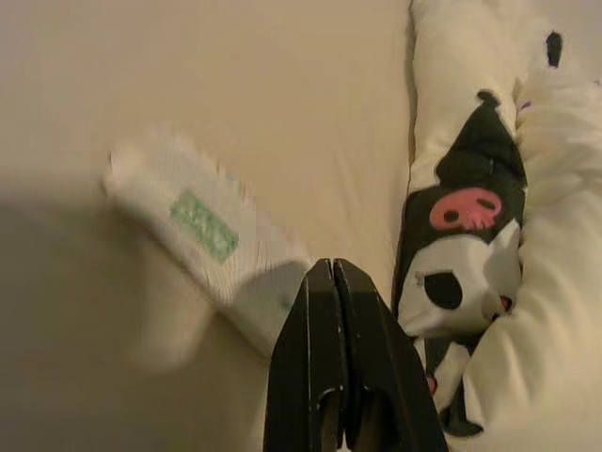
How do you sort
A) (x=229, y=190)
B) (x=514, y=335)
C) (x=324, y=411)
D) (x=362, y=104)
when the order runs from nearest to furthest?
(x=324, y=411)
(x=229, y=190)
(x=514, y=335)
(x=362, y=104)

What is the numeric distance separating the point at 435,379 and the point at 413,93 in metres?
0.260

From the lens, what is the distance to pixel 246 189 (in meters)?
0.171

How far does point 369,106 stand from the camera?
31.4 cm

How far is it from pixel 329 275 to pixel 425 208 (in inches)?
6.67

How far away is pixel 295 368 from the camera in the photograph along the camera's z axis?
2.78 inches

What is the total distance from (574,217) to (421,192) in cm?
8.7

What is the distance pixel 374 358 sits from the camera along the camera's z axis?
7.1 cm

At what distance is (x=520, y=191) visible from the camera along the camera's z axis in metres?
0.246

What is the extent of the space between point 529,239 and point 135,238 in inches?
7.90

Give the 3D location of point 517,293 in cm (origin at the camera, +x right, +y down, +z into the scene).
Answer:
(10.8, 3.4, 19.2)

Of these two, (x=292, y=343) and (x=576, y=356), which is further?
(x=576, y=356)

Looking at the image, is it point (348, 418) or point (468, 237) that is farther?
point (468, 237)

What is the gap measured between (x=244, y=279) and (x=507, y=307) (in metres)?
0.140

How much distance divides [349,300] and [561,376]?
0.159 m

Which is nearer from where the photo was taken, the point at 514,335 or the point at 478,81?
the point at 514,335

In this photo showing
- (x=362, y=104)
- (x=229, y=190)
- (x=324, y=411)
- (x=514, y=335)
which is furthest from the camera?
(x=362, y=104)

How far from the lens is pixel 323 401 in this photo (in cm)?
6.6

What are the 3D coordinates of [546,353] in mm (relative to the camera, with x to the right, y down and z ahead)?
(115, 60, 180)

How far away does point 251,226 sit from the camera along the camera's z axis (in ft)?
0.435

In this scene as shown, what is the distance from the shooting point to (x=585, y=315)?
18.9 centimetres

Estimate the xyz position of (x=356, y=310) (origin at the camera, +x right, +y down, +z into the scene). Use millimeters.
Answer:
(11, 18, 81)

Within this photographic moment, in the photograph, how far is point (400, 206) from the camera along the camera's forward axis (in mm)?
263
